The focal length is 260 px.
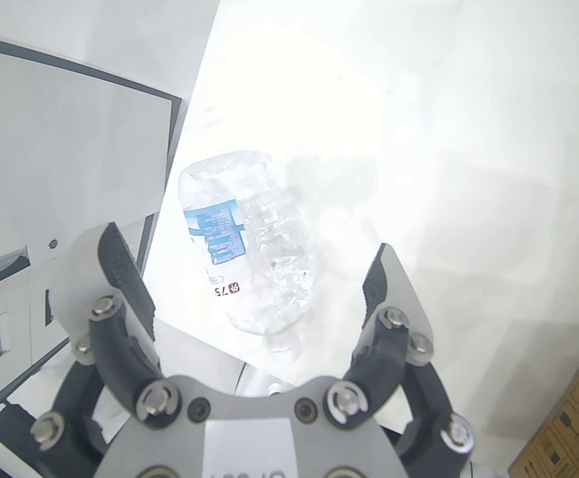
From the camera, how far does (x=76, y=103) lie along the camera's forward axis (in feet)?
1.34

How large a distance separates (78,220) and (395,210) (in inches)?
23.76

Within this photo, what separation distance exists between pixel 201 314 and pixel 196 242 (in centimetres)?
12.0

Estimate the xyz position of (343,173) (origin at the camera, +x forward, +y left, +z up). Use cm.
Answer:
(21.1, -4.4, 5.3)

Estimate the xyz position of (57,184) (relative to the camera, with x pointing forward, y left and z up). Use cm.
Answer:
(41.7, 43.5, 10.2)

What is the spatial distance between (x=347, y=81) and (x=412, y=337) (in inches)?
7.12

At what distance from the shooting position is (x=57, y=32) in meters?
0.72

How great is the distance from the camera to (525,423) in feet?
0.91

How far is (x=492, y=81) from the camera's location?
0.18 m

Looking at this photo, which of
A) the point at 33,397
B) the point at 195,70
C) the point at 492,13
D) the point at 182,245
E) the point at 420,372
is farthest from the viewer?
the point at 33,397

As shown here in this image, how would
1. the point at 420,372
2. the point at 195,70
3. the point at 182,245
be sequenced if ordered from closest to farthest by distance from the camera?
the point at 420,372, the point at 182,245, the point at 195,70

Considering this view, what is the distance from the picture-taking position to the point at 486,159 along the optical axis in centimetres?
19.9

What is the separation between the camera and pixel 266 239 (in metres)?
0.20

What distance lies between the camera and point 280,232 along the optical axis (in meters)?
0.20

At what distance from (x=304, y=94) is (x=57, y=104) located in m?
0.46

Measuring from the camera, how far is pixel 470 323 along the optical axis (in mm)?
245

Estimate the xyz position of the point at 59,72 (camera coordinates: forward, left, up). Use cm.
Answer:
(35.9, 38.6, 28.1)

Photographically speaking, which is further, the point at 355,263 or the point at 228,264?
the point at 355,263

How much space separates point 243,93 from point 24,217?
457 millimetres

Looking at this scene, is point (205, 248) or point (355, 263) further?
point (355, 263)

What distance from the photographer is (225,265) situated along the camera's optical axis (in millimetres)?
186

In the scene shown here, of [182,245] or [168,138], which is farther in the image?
[168,138]

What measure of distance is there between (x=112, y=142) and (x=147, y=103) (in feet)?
0.52
